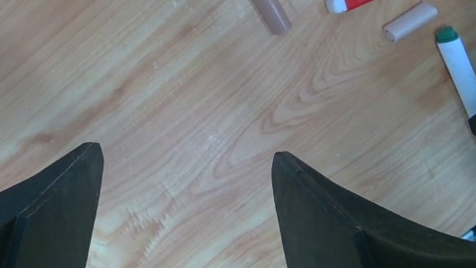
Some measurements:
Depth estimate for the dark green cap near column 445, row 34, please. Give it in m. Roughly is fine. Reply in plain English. It's roughly 0.27 m from the lens.
